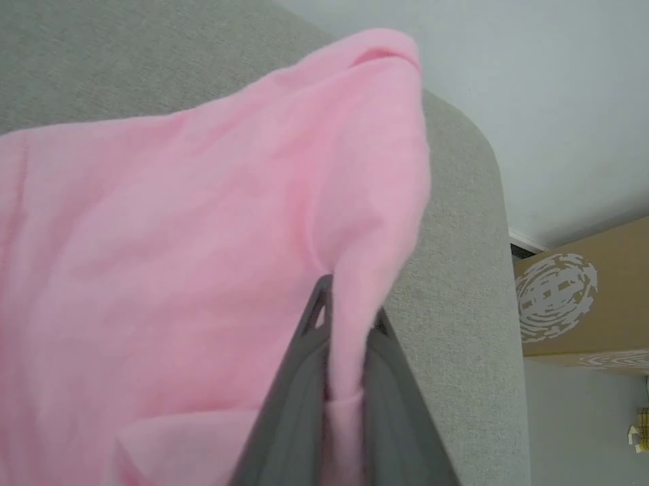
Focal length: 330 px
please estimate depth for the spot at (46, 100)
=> approximately 17.1 centimeters
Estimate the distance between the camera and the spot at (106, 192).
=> approximately 13.9 centimeters
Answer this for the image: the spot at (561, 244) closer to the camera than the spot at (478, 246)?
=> no
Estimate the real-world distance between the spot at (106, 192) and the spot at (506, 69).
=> approximately 50.1 centimeters
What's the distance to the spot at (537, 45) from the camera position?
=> approximately 40.0 centimeters
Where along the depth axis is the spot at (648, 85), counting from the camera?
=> approximately 41.1 centimeters
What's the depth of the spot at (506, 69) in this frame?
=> approximately 43.8 centimeters
